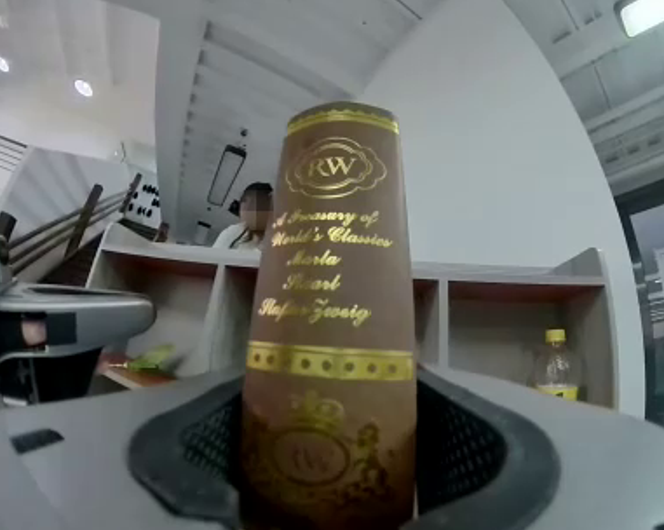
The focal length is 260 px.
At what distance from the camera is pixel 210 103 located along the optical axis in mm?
1943

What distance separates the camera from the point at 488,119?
0.644 metres

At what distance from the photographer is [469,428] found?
0.067 meters

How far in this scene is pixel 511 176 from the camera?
55.7 cm

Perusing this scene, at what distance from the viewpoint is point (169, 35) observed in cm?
113.9

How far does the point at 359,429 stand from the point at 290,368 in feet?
0.095

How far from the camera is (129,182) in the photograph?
489.1 centimetres

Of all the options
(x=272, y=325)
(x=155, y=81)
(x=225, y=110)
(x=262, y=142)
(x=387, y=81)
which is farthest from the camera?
(x=262, y=142)

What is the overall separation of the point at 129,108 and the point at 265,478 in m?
4.280

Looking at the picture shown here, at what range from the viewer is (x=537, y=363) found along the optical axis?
338 millimetres

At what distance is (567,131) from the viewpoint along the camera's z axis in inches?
17.20

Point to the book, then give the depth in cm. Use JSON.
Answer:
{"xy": [328, 239], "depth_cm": 9.1}

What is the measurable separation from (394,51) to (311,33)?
1.793 feet

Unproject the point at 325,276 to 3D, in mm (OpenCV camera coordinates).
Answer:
(-2, 4, 88)

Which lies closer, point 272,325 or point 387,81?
point 272,325

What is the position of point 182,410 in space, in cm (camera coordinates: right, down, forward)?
(-4.4, 4.4, 6.8)

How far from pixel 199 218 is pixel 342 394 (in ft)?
15.998

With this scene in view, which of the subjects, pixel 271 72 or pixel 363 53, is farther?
pixel 271 72
